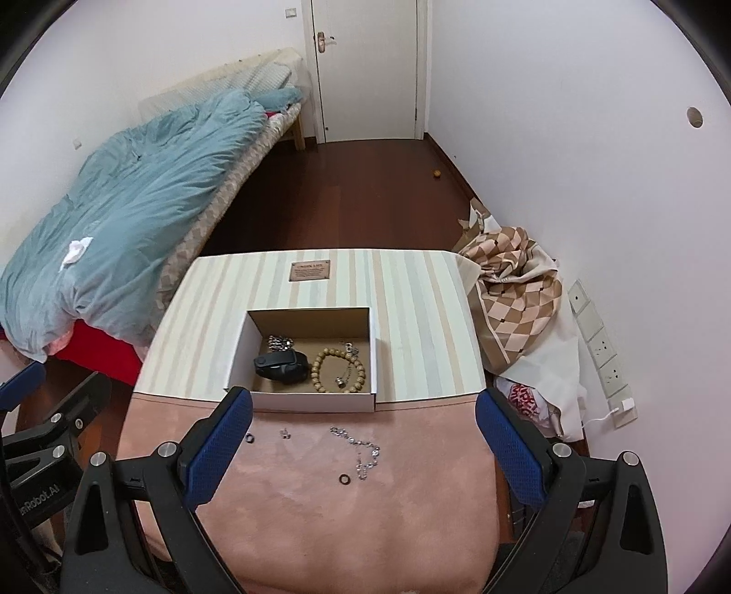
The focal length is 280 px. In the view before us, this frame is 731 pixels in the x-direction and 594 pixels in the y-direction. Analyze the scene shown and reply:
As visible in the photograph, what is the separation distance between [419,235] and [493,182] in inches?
18.03

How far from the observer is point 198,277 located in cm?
51.9

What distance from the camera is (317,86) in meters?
1.701

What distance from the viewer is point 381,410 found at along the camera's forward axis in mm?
351

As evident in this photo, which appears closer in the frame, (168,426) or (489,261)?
(168,426)

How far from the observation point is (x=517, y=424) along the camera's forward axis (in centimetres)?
7.8

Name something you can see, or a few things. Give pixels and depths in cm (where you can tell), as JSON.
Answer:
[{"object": "silver chain", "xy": [375, 452]}, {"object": "black band", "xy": [281, 364]}, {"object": "small dark ring", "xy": [344, 479]}, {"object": "bead bracelet", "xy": [338, 369]}, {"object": "pink cloth", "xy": [320, 512], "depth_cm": 27.0}, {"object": "bench", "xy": [411, 311], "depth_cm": 44.7}]

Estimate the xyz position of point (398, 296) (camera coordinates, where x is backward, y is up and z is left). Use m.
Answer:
(-0.466, 0.023, -0.058)

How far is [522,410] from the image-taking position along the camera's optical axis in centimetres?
60.5

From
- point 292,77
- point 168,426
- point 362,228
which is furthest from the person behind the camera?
point 292,77

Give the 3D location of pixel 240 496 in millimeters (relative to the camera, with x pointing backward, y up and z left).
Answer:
(-276, -237, 156)

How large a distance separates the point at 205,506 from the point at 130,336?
1.231 feet

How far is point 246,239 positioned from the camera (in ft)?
4.307

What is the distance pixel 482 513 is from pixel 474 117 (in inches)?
63.88

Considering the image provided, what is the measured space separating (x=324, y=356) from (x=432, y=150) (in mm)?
2171

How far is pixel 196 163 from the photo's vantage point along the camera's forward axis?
0.666m

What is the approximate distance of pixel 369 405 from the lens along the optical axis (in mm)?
328

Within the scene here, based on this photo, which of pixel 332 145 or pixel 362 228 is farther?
pixel 332 145
